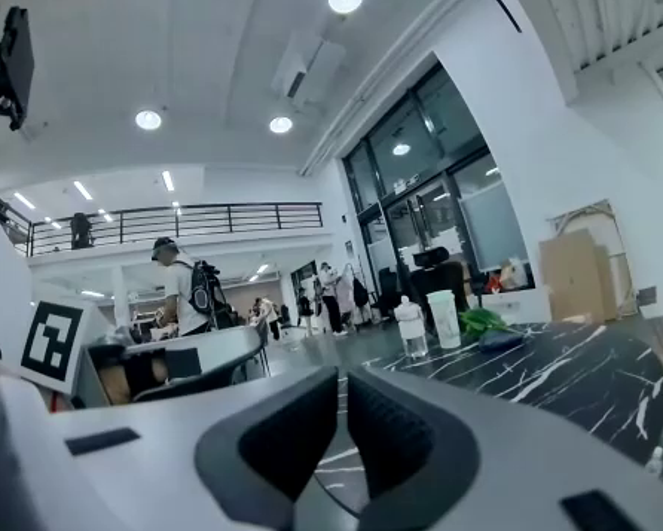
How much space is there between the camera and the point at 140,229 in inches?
155.89

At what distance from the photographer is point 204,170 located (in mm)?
4663

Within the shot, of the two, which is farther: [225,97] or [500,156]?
[225,97]

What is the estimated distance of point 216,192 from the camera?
4845 millimetres

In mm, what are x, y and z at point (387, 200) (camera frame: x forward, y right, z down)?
(4502, 1167, -1371)

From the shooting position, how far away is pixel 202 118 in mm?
4067

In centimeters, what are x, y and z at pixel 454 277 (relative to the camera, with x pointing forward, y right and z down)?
(178.4, 105.4, 10.8)

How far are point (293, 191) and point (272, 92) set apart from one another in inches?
96.43

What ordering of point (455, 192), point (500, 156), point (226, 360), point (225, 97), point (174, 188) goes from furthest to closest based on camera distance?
point (174, 188), point (225, 97), point (455, 192), point (500, 156), point (226, 360)

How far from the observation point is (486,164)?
2760mm

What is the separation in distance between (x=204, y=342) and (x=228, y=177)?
5.88 meters

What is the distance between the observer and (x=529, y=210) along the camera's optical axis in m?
2.17

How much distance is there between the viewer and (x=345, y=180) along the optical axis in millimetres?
5379

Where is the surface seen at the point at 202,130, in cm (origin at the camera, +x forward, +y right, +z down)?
(421.9, -293.5, -303.6)

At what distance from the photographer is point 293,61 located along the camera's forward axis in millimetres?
3129

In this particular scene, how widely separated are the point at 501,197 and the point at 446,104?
1841 millimetres

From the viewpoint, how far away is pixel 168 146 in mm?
3953

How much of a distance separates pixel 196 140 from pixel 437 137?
501.5 centimetres

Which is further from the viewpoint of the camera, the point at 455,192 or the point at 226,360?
the point at 455,192

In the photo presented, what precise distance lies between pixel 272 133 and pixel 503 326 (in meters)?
6.04

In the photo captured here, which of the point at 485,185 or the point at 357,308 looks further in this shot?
the point at 357,308

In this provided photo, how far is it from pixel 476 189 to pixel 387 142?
7.339 feet

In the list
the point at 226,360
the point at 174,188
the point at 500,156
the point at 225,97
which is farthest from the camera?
the point at 174,188
